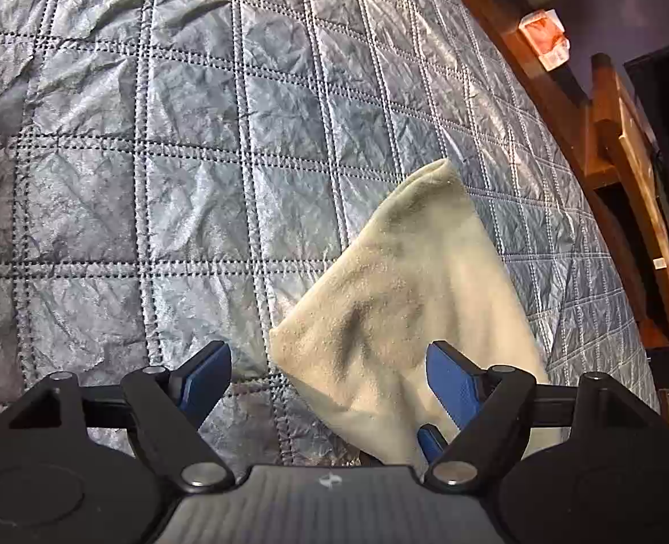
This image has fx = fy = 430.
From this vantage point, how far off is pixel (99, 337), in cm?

approx. 17.0 centimeters

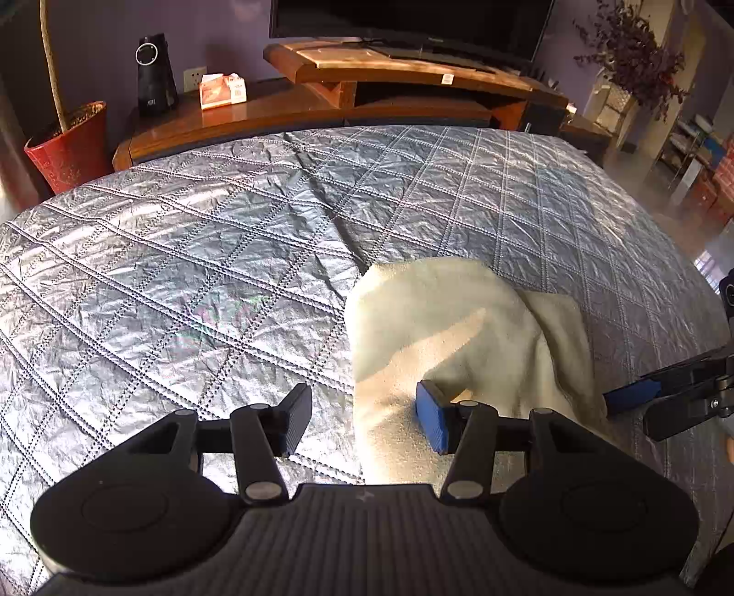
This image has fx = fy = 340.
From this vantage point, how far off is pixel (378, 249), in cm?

approx. 33.3 centimeters

